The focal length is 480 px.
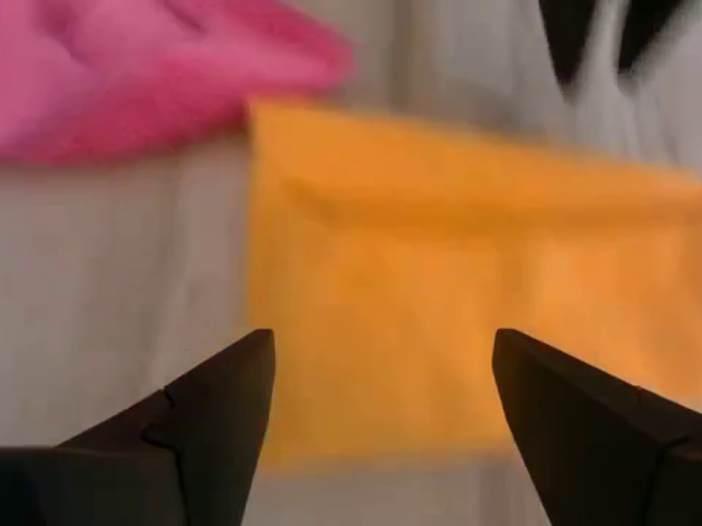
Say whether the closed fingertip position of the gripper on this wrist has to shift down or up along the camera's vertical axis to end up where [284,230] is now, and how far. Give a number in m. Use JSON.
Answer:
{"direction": "up", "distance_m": 0.030}

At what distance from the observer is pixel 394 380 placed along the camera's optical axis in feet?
0.485

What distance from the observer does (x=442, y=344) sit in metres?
0.157

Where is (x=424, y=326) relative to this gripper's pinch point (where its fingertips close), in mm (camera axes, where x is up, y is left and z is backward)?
(-2, -14, -48)

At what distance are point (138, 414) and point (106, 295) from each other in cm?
8.5

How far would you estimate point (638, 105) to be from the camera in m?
0.244

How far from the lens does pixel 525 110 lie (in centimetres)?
21.7

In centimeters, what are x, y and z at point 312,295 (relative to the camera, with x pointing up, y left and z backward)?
(-1.0, 1.2, -15.1)

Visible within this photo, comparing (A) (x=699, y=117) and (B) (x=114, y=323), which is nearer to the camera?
(B) (x=114, y=323)

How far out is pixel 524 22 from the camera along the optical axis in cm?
23.8

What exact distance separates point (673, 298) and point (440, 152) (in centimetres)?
11.7

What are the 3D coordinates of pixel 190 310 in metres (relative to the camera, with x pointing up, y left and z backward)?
(-0.014, 0.049, -0.144)

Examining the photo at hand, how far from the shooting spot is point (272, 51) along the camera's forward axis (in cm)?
17.1

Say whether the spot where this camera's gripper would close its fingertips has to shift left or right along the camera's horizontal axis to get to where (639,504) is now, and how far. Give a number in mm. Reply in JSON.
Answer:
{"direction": "right", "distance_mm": 28}

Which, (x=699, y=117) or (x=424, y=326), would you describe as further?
(x=699, y=117)

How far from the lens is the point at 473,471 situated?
0.504 ft

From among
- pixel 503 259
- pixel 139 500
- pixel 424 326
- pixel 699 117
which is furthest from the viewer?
pixel 699 117

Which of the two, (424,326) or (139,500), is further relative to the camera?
(424,326)

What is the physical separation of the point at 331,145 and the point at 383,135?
0.072 feet

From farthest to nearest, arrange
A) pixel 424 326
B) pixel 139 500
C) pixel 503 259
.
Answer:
1. pixel 503 259
2. pixel 424 326
3. pixel 139 500

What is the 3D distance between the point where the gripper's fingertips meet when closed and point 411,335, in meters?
0.047

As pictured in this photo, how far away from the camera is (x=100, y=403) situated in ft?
0.422

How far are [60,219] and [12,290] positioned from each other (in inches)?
0.95

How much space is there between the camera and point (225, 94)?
159mm

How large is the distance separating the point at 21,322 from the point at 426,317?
0.392 ft

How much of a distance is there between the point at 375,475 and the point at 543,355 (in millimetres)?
77

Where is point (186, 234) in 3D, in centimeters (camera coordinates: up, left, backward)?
(0.9, 5.2, -15.1)
